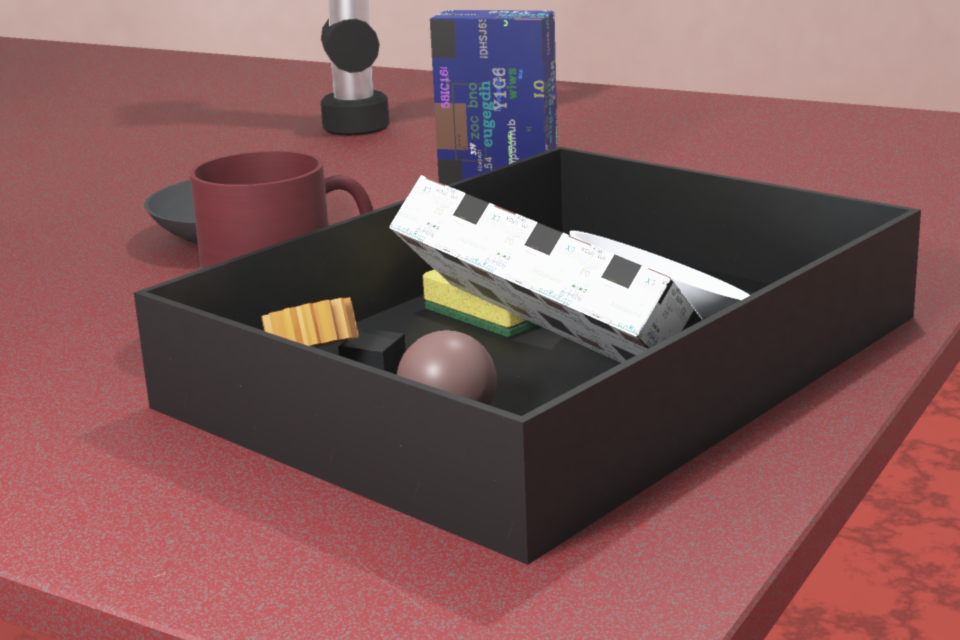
[request] Tell me how far it is between the box @ x=542, y=273 and the gear @ x=314, y=323.
[reply] 0.135 meters
[request] Do you think point x=791, y=8 or the gear @ x=314, y=323 is closer to the camera?
[reply] The closer one is the gear @ x=314, y=323.
[request] I need to know: is the box @ x=542, y=273 over 2 meters from the camera? (Y/N)
[reply] N
[request] depth of point x=773, y=306
[reply] It's 0.820 meters away.
